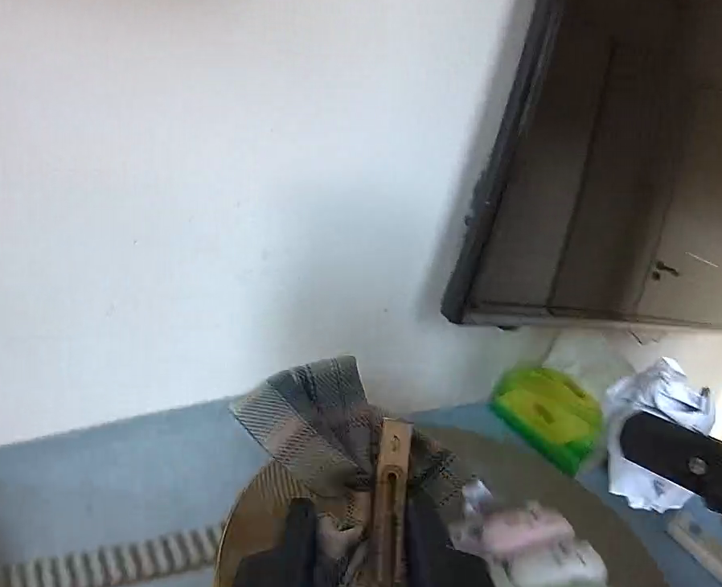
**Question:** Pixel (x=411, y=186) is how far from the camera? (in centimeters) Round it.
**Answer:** 38 centimeters.

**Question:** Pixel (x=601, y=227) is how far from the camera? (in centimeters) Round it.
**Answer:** 37 centimeters.

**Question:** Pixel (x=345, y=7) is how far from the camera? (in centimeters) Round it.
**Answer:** 29 centimeters.

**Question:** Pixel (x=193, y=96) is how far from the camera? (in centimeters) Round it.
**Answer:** 26 centimeters.

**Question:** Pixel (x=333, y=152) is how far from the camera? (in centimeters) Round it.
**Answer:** 33 centimeters.

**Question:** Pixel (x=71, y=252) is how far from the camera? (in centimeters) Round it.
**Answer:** 25 centimeters.

